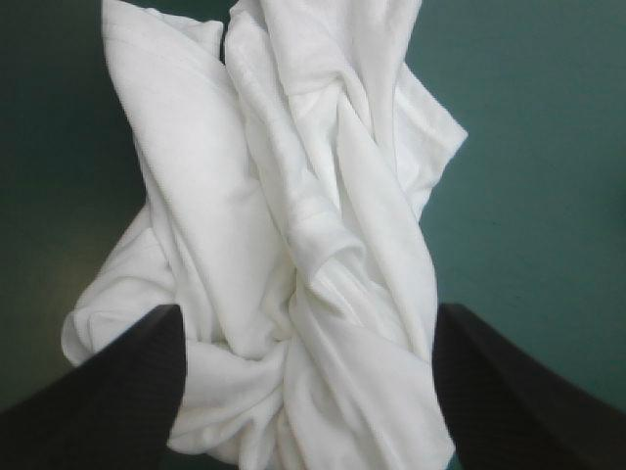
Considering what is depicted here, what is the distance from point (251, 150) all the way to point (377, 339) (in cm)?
10.7

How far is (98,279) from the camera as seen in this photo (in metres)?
0.22

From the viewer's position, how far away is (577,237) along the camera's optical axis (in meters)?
0.26

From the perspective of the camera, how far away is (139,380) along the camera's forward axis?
9.1cm

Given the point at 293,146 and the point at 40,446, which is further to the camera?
the point at 293,146

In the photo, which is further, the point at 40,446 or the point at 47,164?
the point at 47,164

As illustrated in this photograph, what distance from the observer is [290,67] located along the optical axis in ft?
0.78

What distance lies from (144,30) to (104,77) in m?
0.04

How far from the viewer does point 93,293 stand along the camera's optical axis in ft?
0.72

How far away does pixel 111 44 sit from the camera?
0.23 m

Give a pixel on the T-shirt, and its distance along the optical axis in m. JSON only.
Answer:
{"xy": [294, 225], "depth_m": 0.224}

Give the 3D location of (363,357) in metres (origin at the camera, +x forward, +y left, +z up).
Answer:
(0.209, -0.023, -0.063)

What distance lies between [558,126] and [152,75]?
213 millimetres

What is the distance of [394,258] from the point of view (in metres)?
0.23

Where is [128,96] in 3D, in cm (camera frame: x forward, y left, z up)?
(22.1, 8.2, 5.2)

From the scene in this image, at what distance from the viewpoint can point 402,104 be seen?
25.5cm

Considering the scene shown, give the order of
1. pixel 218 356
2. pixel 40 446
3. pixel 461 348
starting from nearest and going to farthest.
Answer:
pixel 40 446, pixel 461 348, pixel 218 356

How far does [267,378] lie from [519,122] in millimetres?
188
